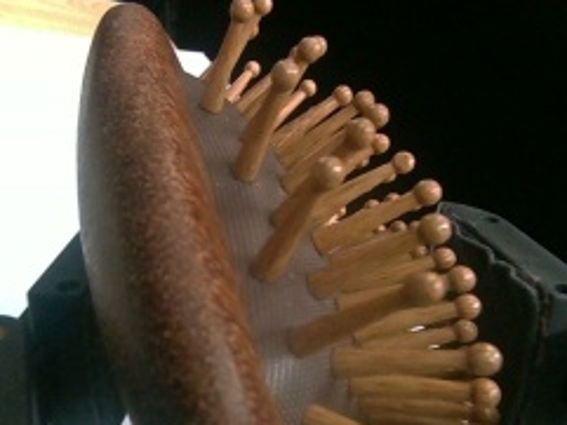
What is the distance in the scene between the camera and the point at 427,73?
1.07 metres

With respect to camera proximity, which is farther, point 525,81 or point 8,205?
point 525,81

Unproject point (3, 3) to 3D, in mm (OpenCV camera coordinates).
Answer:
(-230, -172, 404)

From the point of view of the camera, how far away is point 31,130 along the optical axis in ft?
1.01

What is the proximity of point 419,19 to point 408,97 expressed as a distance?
0.507 feet

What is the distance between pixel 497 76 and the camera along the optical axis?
1006 mm

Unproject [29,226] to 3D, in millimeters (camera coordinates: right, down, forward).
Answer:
(-136, 8, 263)

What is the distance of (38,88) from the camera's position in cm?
33.9

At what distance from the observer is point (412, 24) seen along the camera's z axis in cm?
107.6

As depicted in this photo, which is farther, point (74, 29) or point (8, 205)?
point (74, 29)

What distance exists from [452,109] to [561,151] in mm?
210

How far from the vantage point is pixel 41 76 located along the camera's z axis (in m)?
0.35

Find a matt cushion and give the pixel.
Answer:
(264, 294)

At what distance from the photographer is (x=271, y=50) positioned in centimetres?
126.3

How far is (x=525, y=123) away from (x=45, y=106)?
0.91 meters

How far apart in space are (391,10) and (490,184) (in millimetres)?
414

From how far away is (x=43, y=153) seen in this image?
0.30 metres

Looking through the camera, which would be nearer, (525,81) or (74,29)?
(74,29)
